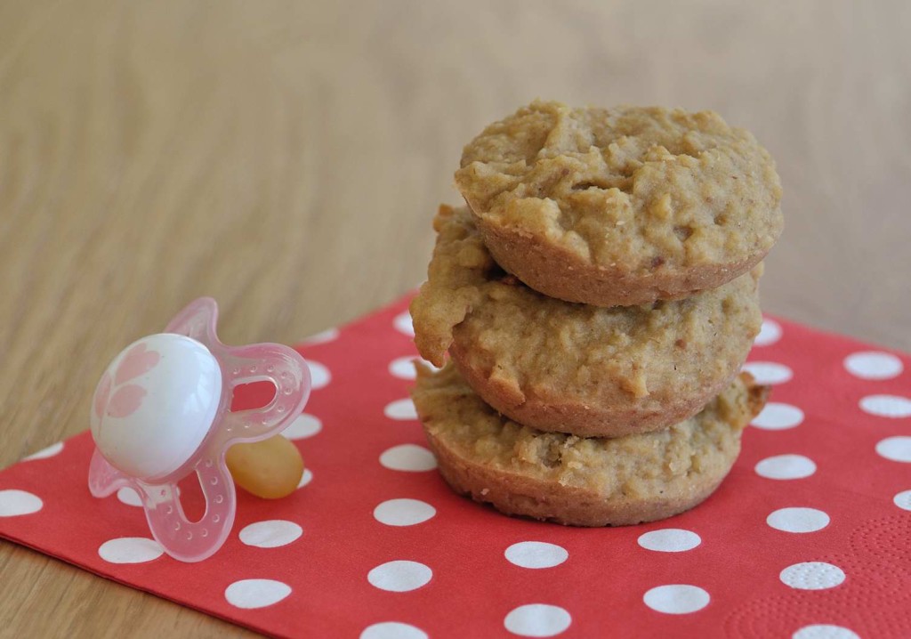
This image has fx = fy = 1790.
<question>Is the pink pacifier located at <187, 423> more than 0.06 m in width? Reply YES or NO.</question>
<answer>NO</answer>
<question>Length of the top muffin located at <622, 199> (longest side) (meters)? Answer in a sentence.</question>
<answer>Measured along its longest side, the top muffin located at <622, 199> is about 0.056 m.</answer>
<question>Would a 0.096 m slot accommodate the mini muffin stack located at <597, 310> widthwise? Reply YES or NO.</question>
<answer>YES</answer>
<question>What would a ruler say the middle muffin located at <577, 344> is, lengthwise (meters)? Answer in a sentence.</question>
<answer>The real-world length of the middle muffin located at <577, 344> comes to approximately 0.058 m.</answer>
